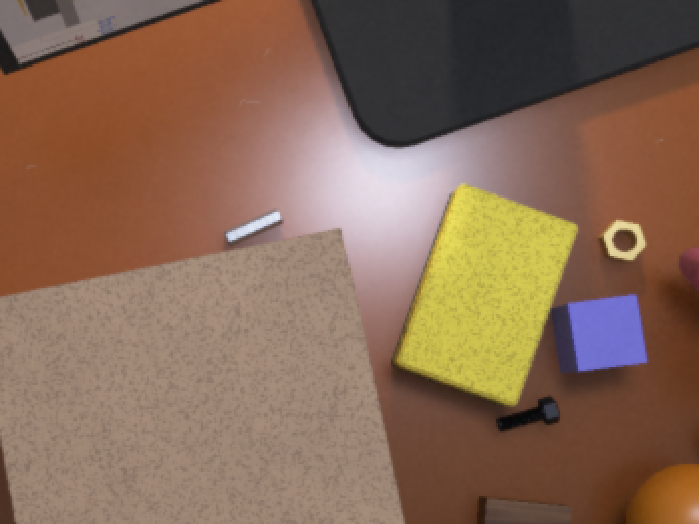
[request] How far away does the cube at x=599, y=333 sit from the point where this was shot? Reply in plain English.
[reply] Judging by eye, the cube at x=599, y=333 is 672 mm from the camera.
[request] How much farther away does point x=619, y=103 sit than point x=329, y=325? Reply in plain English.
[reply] Relative to the camera, point x=619, y=103 is deeper than point x=329, y=325 by 105 mm.
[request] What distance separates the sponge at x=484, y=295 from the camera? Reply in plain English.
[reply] The depth of the sponge at x=484, y=295 is 676 mm.
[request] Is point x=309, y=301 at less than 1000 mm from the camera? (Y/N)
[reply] Y.
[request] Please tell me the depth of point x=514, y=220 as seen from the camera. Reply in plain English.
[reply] The distance from the camera to point x=514, y=220 is 682 mm.
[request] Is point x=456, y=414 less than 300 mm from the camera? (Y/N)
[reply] N.
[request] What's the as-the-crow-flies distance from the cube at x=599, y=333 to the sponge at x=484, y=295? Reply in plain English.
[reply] The distance of the cube at x=599, y=333 from the sponge at x=484, y=295 is about 59 mm.
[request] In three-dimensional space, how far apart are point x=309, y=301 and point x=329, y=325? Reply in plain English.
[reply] Point x=309, y=301 and point x=329, y=325 are 15 mm apart.
